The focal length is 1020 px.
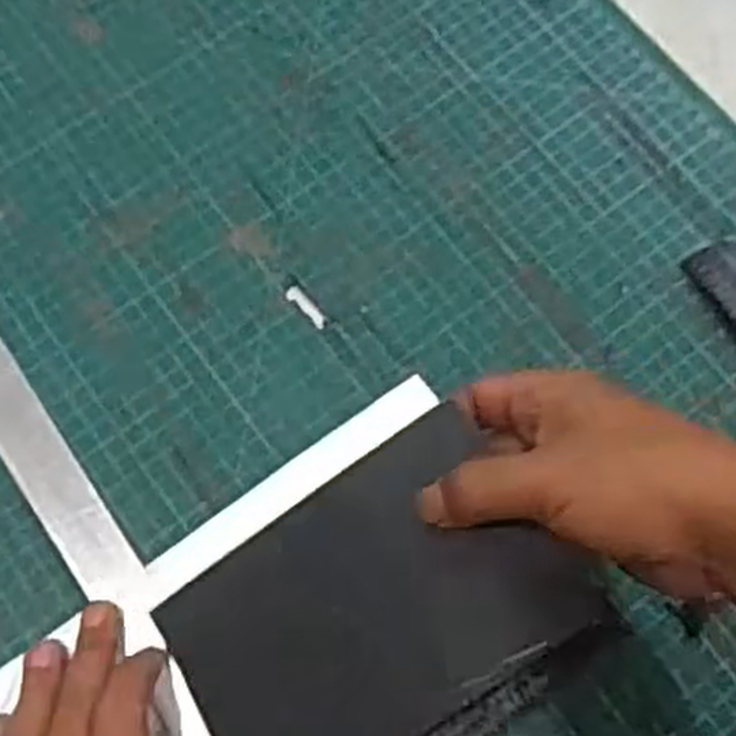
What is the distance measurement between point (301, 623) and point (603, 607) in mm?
130

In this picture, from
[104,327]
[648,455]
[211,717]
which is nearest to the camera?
[648,455]

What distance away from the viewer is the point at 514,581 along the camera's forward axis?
0.43m

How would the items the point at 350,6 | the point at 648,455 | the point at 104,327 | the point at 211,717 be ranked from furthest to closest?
the point at 350,6 → the point at 104,327 → the point at 211,717 → the point at 648,455

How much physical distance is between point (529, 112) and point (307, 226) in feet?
0.44

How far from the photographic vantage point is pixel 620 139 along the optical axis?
1.730 ft

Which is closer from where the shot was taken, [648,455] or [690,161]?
[648,455]

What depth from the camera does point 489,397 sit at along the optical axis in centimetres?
41.7

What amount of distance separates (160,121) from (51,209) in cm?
7.2

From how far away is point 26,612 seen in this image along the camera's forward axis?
44.4 centimetres

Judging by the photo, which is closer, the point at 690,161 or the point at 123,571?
the point at 123,571

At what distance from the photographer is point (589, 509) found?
0.37 metres

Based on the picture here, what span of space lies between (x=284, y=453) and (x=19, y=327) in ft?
0.46

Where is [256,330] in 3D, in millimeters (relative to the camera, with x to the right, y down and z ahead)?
(-54, -18, 485)

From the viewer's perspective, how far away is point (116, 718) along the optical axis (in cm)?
38.8

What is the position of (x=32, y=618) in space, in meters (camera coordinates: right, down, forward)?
(-0.147, 0.109, 0.443)

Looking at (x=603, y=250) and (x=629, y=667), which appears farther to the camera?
(x=603, y=250)

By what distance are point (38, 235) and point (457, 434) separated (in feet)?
0.75

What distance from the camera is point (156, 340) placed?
48.2 centimetres

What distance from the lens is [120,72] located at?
523mm

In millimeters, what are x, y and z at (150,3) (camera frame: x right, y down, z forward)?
(-118, -198, 538)

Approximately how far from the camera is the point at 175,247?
49.7cm

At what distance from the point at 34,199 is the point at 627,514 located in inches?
12.62
